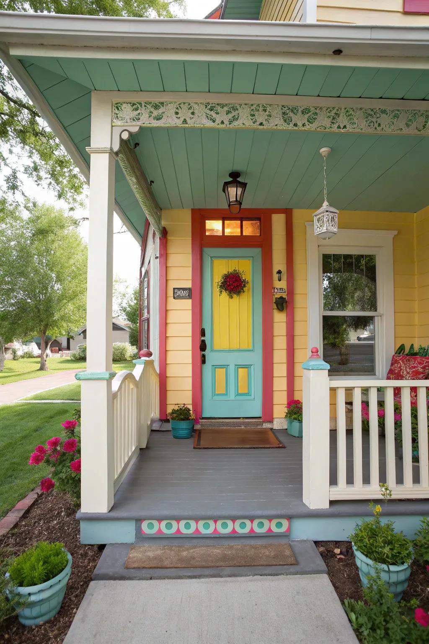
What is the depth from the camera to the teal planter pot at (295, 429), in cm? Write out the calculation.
Edges: (295, 420), (295, 437)
Physical size across the line of sight ≈ 18.1 cm
Size in the image = 437 - 420 = 17 px
Focal length ≈ 340 px
Depth = focal length * physical size / size in the image = 340 * 18.1 / 17 = 362.0 cm
